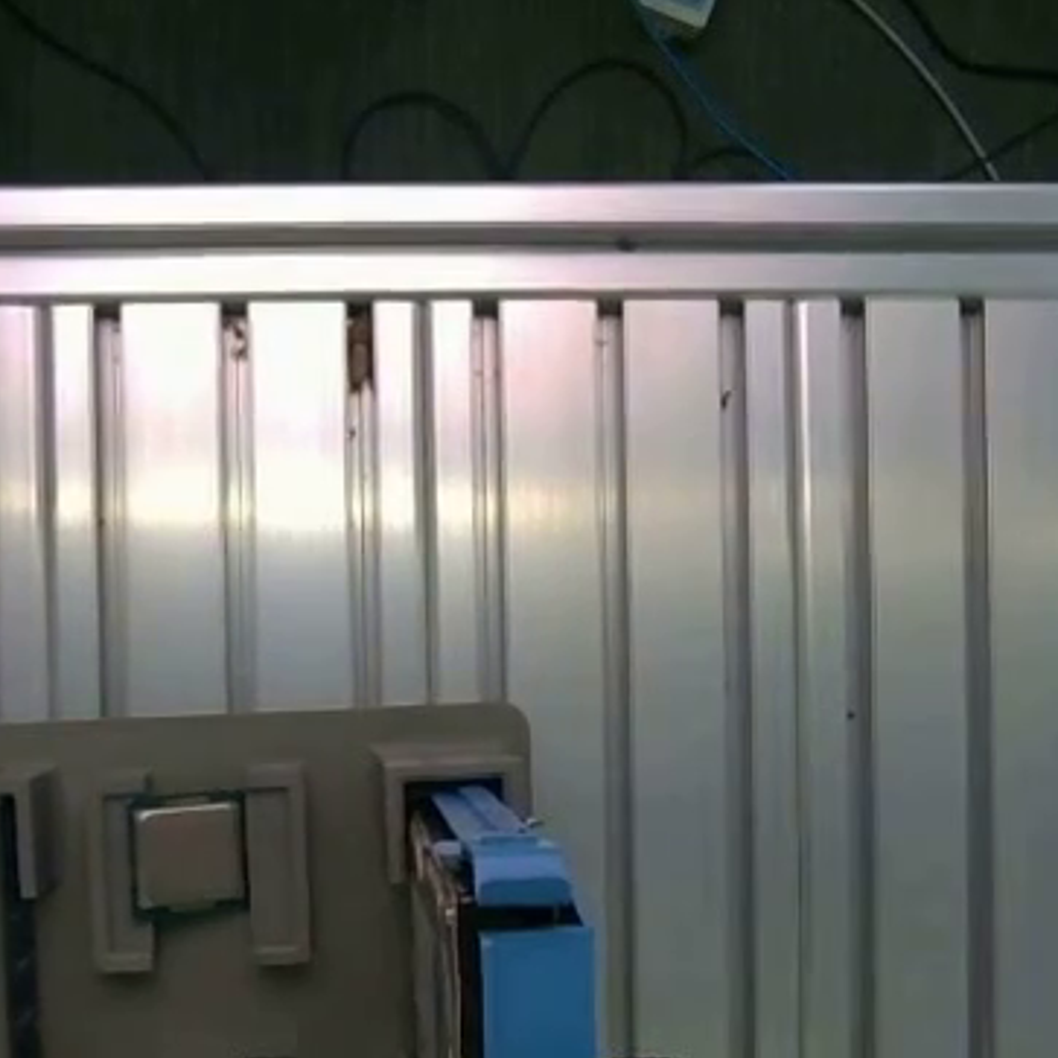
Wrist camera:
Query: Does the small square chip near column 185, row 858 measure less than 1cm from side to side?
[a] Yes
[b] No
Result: b
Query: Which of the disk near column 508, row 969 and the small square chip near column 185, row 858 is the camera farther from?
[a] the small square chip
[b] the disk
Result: a
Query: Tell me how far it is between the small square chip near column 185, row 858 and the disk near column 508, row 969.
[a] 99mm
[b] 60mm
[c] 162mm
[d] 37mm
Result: c
